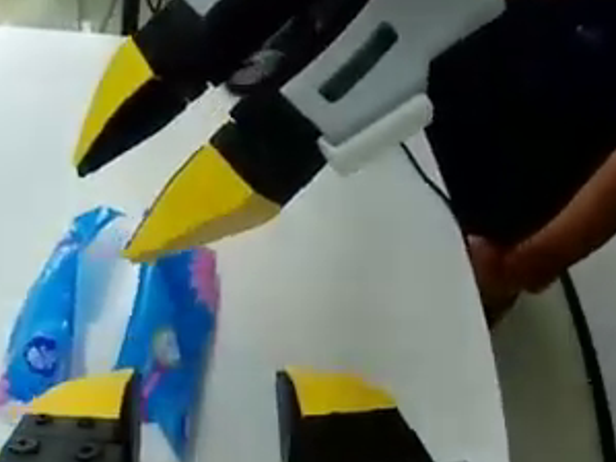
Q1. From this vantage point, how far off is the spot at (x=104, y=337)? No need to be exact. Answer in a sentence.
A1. In this image, the depth of the spot at (x=104, y=337) is roughly 18 centimetres.

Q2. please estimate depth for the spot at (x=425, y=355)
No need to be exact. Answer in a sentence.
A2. The depth of the spot at (x=425, y=355) is 29 centimetres.

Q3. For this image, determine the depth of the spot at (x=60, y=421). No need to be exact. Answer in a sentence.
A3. The spot at (x=60, y=421) appears at a camera distance of 7 centimetres.

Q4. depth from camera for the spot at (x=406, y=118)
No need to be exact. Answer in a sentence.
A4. The z-distance from the camera to the spot at (x=406, y=118) is 10 centimetres.

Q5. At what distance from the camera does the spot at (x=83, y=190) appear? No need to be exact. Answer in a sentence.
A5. The depth of the spot at (x=83, y=190) is 29 centimetres.

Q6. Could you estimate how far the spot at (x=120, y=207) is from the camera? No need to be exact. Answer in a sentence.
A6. The distance from the camera to the spot at (x=120, y=207) is 29 centimetres.

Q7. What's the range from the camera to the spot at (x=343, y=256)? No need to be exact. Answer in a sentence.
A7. As far as I can tell, the spot at (x=343, y=256) is 32 centimetres from the camera.

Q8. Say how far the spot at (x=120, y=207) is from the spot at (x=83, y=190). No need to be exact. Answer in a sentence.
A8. Between the spot at (x=120, y=207) and the spot at (x=83, y=190), the distance is 3 centimetres.

